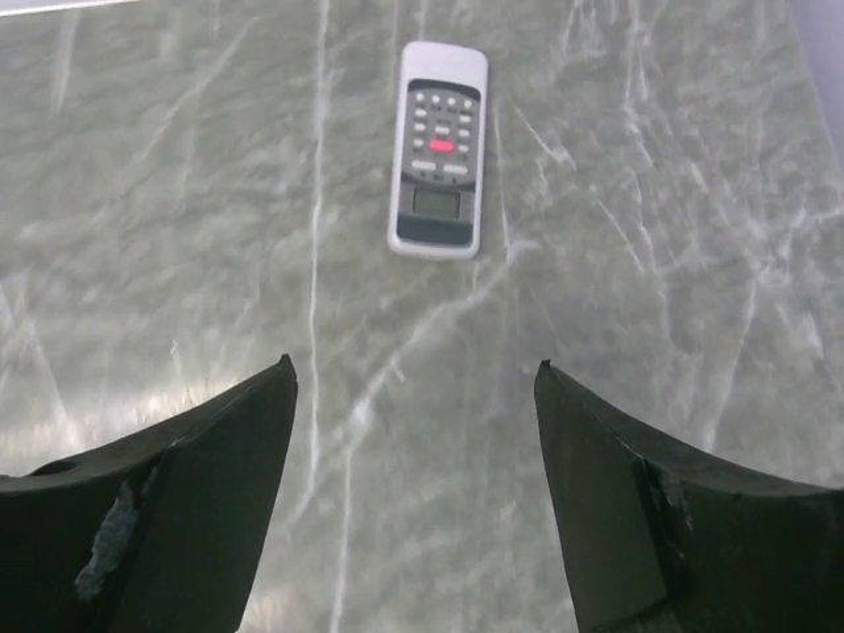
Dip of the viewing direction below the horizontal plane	80 deg
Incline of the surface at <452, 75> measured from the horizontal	3 deg
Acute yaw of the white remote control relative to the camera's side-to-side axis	87 deg
